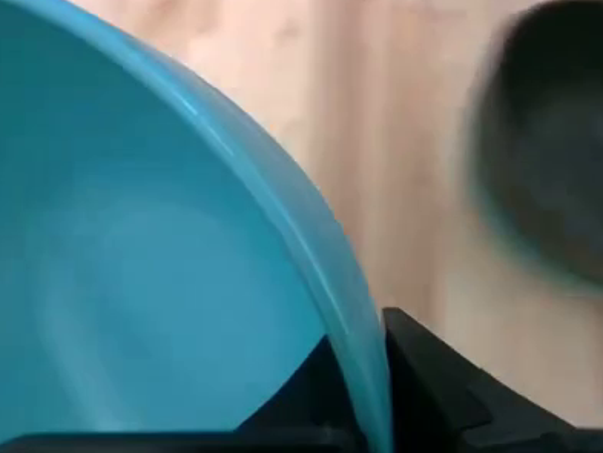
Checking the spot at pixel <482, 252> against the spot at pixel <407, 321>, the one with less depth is the spot at pixel <407, 321>.
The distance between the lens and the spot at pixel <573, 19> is 9 inches.
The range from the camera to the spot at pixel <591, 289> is 11 inches.
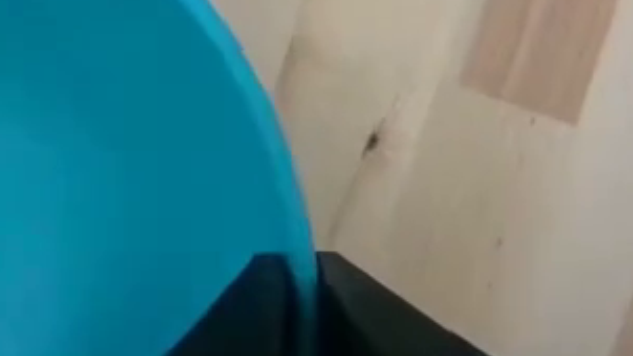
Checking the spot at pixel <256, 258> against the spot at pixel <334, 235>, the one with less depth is the spot at pixel <256, 258>.
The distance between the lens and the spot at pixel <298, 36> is 8 inches.
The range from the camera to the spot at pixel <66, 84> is 5 inches.
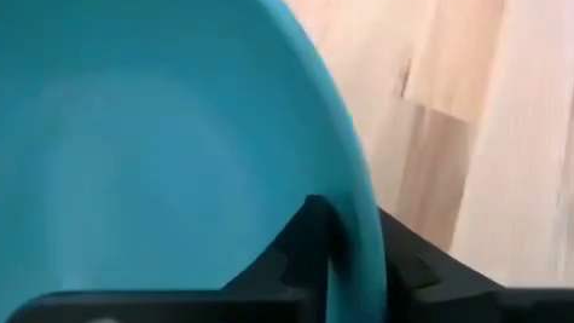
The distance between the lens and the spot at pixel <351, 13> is 7 inches.
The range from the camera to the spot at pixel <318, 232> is 3 inches.
